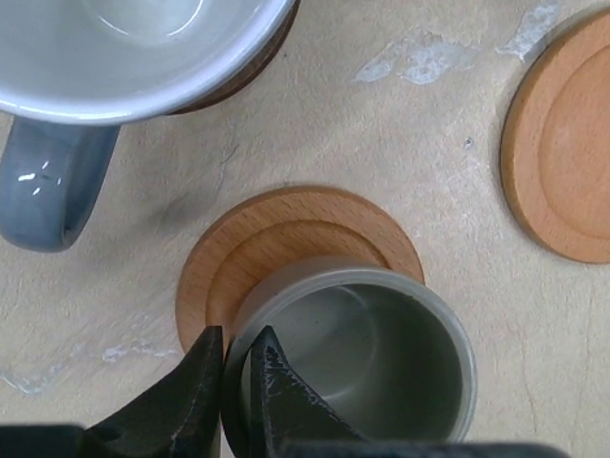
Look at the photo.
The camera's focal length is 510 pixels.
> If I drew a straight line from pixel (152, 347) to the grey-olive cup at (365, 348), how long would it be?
Roughly 7.7 cm.
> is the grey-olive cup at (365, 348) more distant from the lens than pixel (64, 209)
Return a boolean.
True
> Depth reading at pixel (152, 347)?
Roughly 18.1 cm.
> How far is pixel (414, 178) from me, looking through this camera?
Roughly 18.1 cm.
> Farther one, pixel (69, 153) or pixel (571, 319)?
Pixel (571, 319).
